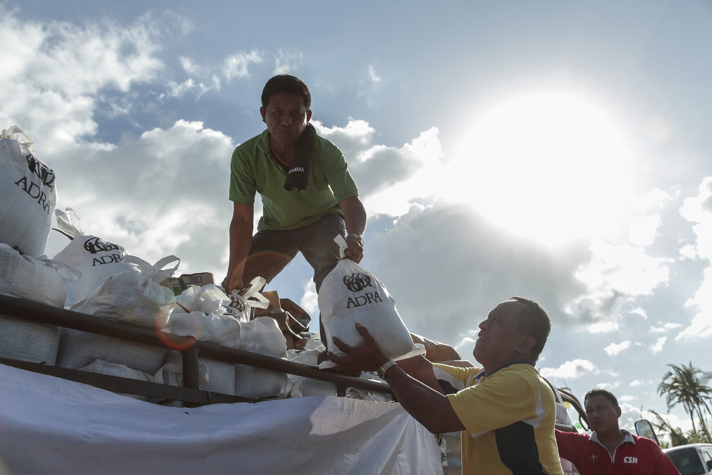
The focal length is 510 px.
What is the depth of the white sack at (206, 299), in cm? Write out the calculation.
Endpoints: (176, 297), (230, 302)
Physical span ≈ 24.3 cm
Span in the image = √((230 − 176)² + (302 − 297)²) = 54 px
Depth = focal length × physical span / span in the image = 510 × 24.3 / 54 = 229.5 cm
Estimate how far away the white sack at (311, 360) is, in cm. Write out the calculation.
Endpoints: (314, 334), (314, 396)
Physical span ≈ 27.7 cm
Span in the image = 396 − 334 = 62 px
Depth = focal length × physical span / span in the image = 510 × 27.7 / 62 = 227.9 cm
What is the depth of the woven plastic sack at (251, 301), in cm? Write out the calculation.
Endpoints: (229, 305), (264, 285)
Physical span ≈ 22.5 cm
Span in the image = √((264 − 229)² + (305 − 285)²) = 40 px
Depth = focal length × physical span / span in the image = 510 × 22.5 / 40 = 286.9 cm
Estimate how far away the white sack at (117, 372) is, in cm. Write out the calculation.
Endpoints: (79, 369), (153, 381)
Physical span ≈ 23.9 cm
Span in the image = √((153 − 79)² + (381 − 369)²) = 75 px
Depth = focal length × physical span / span in the image = 510 × 23.9 / 75 = 162.5 cm
